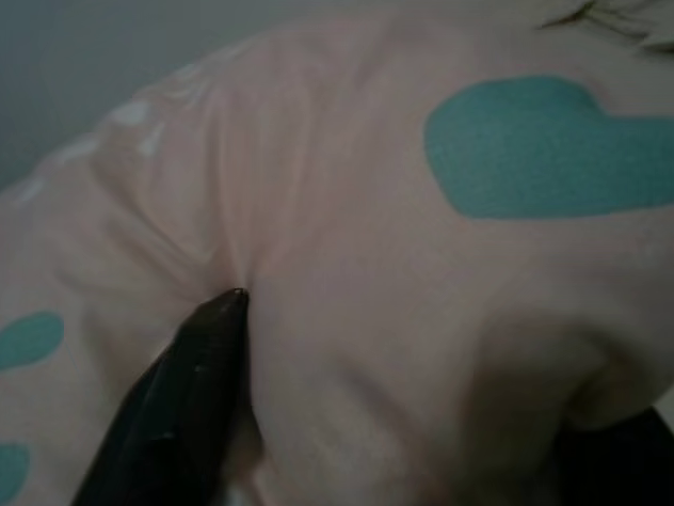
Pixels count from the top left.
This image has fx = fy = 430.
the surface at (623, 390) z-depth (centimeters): 6.0
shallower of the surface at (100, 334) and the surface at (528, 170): surface at (528, 170)
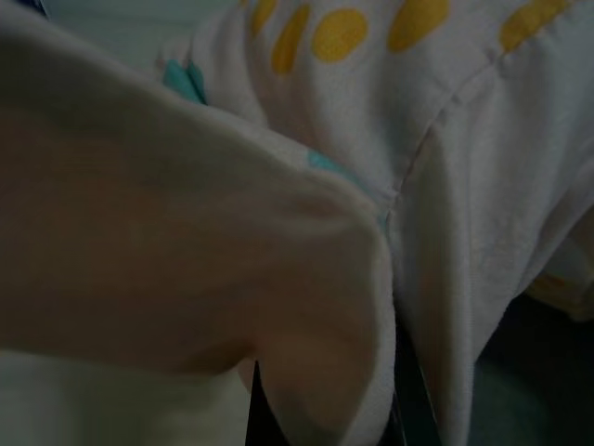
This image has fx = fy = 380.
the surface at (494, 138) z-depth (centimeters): 7.4
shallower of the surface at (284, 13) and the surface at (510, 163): surface at (510, 163)
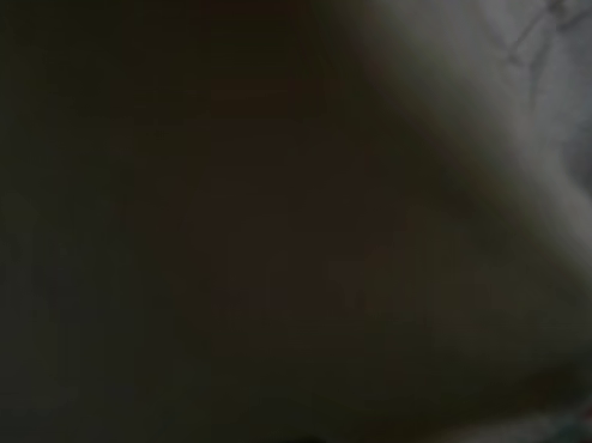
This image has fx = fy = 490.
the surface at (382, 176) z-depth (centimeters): 8.0
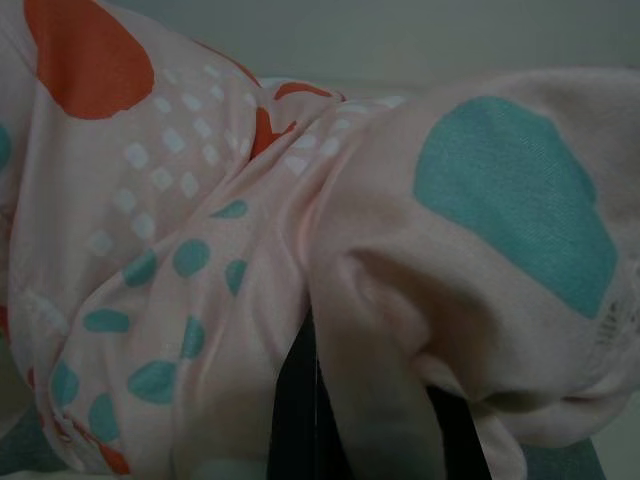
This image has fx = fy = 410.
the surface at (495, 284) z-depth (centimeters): 6.1
